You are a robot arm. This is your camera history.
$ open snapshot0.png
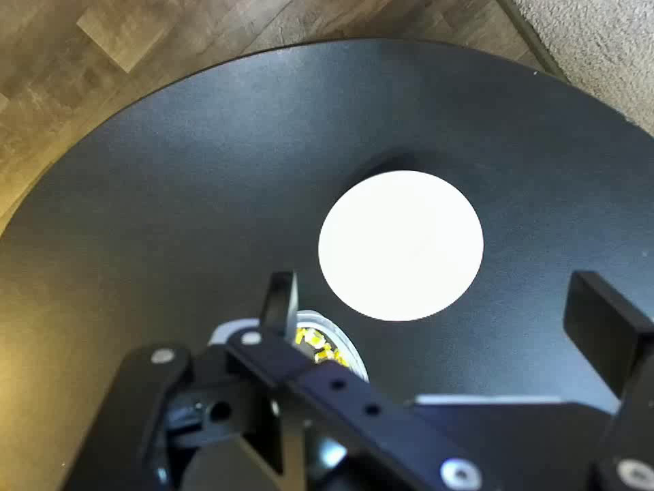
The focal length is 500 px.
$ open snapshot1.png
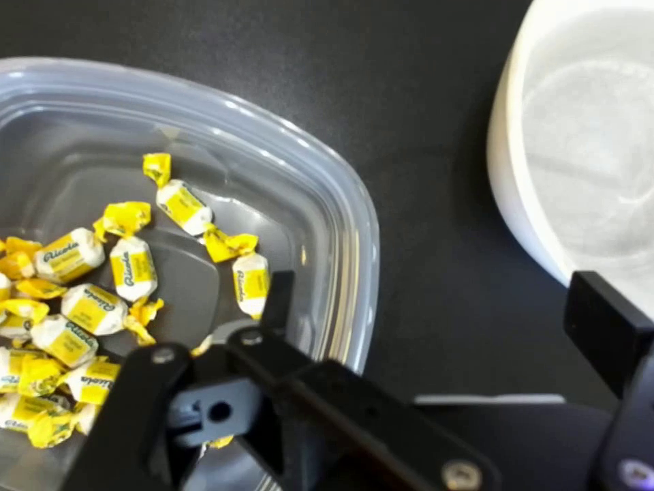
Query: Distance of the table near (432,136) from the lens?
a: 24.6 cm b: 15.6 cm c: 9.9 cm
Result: a: 24.6 cm
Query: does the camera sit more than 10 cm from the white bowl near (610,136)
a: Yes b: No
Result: a: Yes
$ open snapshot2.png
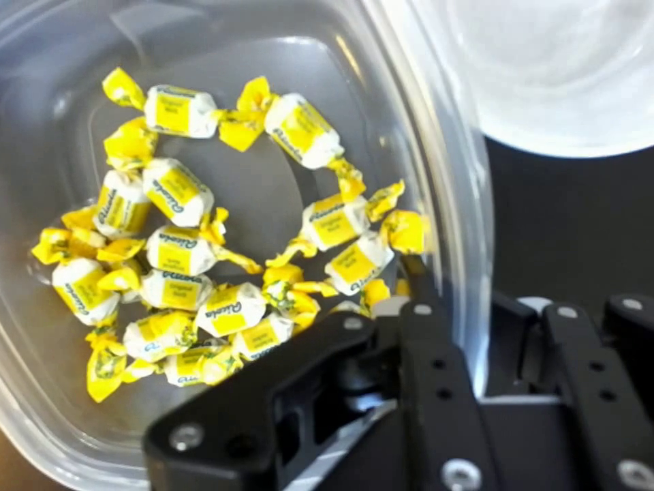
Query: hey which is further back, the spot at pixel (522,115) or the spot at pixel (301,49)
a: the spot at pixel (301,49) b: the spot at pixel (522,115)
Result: b: the spot at pixel (522,115)
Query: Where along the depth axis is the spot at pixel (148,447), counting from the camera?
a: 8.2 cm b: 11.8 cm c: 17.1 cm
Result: a: 8.2 cm
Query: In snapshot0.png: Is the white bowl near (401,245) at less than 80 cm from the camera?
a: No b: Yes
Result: b: Yes
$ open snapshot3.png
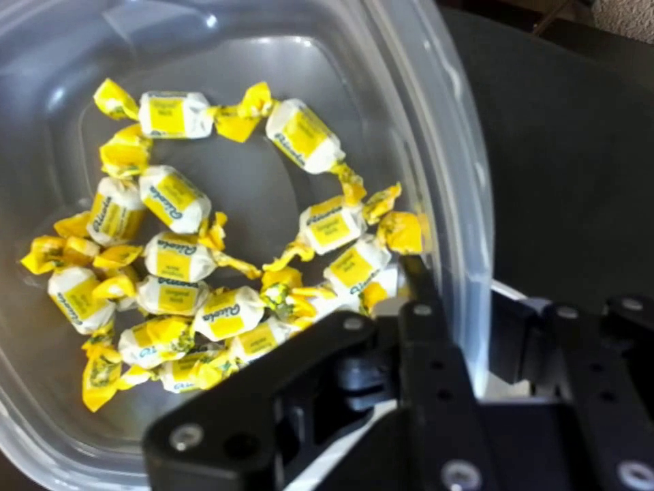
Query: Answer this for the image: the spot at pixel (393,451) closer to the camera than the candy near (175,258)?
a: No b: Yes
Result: b: Yes
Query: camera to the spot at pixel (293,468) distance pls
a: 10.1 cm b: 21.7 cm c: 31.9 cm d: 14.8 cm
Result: a: 10.1 cm
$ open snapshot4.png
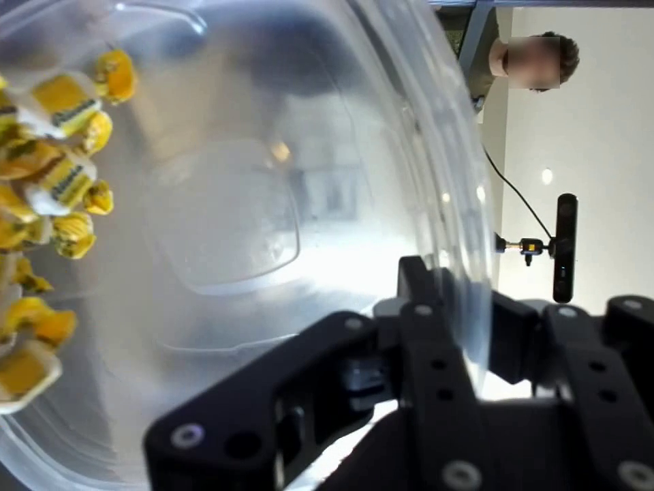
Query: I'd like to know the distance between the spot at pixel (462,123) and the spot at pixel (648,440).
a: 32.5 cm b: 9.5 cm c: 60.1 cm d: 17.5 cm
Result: b: 9.5 cm
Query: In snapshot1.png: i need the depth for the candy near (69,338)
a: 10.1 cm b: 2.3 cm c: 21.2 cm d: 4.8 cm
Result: c: 21.2 cm
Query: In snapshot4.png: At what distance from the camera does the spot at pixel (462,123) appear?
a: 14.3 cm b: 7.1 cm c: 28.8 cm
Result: a: 14.3 cm
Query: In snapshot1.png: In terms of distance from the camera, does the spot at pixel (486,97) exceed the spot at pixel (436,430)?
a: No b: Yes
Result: b: Yes
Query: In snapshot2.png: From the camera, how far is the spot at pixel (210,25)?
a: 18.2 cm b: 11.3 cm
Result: a: 18.2 cm
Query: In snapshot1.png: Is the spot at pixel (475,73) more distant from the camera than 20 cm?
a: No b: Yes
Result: b: Yes
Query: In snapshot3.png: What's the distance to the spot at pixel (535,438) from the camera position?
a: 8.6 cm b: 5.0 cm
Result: a: 8.6 cm
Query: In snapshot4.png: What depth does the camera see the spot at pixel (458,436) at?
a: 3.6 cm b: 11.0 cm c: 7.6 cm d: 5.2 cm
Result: c: 7.6 cm
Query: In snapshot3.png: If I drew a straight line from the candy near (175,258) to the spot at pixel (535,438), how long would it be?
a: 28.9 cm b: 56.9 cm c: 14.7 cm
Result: c: 14.7 cm
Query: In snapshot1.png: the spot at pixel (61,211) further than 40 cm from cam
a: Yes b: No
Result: b: No
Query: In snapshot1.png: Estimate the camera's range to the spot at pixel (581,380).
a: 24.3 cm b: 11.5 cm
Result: a: 24.3 cm
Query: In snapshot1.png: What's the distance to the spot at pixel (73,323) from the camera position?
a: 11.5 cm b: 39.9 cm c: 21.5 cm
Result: c: 21.5 cm
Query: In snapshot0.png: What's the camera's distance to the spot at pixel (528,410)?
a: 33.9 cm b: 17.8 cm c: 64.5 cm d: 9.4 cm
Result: d: 9.4 cm
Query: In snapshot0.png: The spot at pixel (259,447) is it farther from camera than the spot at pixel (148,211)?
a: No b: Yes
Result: a: No
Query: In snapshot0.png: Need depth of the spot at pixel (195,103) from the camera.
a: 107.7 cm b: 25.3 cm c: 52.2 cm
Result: c: 52.2 cm
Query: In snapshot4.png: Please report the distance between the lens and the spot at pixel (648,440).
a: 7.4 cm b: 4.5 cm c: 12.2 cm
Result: a: 7.4 cm
